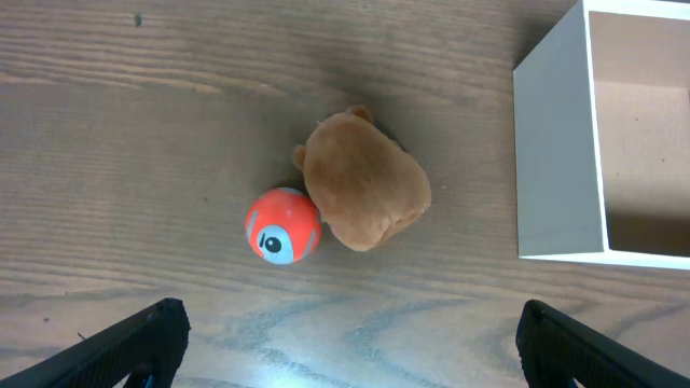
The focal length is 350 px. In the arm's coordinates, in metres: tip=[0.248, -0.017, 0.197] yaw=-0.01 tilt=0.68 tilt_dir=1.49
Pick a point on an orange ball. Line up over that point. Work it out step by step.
Orange ball: pixel (281, 222)
Going straight down, the gripper lands at: (331, 288)
Offset right in the picture ≈ -0.037 m
Offset up in the picture ≈ 0.048 m
Picture right, in the arm's axes = (cos(yaw), sin(yaw)) = (cos(-0.01), sin(-0.01)) = (1.000, -0.010)
Picture up, in the arm's axes = (-sin(yaw), cos(yaw)) = (0.010, 1.000)
Move = offset right × picture right + offset up × picture up = -0.037 × (1.000, -0.010) + 0.048 × (0.010, 1.000) = (-0.037, 0.048) m
New position = tip + move = (0.248, -0.017) + (-0.037, 0.048) = (0.211, 0.031) m
Length of the move = √((-0.037)² + 0.048²) = 0.061 m
Lined up before moving (within 0.02 m)? 0.061 ≥ 0.02, so no
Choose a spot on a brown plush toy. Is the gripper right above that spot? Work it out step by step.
Brown plush toy: pixel (364, 178)
Going straight down, the gripper lands at: (331, 288)
Offset right in the picture ≈ 0.019 m
Offset up in the picture ≈ 0.074 m
Picture right, in the arm's axes = (cos(yaw), sin(yaw)) = (cos(-0.01), sin(-0.01)) = (1.000, -0.010)
Picture up, in the arm's axes = (-sin(yaw), cos(yaw)) = (0.010, 1.000)
Move = offset right × picture right + offset up × picture up = 0.019 × (1.000, -0.010) + 0.074 × (0.010, 1.000) = (0.020, 0.074) m
New position = tip + move = (0.248, -0.017) + (0.020, 0.074) = (0.268, 0.057) m
Length of the move = √(0.020² + 0.074²) = 0.077 m
Lined up (within 0.02 m)? 0.077 ≥ 0.02, so no
